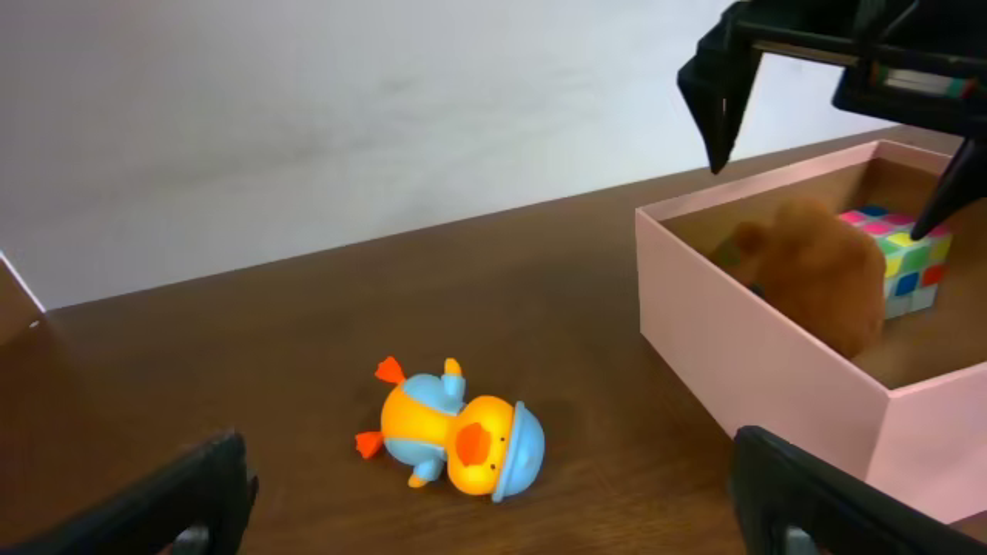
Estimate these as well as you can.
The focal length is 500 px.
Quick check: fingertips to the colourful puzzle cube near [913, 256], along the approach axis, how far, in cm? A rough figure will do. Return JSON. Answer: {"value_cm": 21}
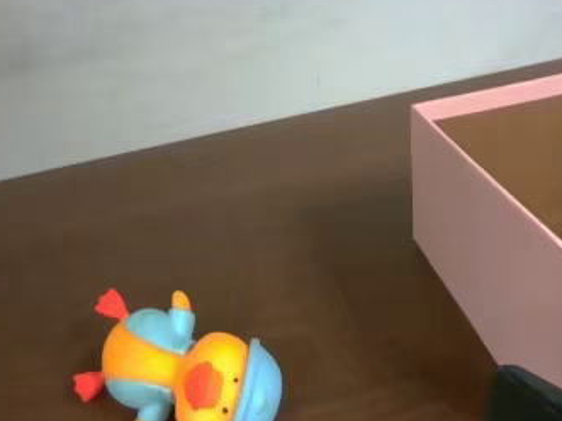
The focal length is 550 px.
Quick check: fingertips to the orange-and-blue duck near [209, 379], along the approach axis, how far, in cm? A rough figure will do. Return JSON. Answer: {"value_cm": 13}
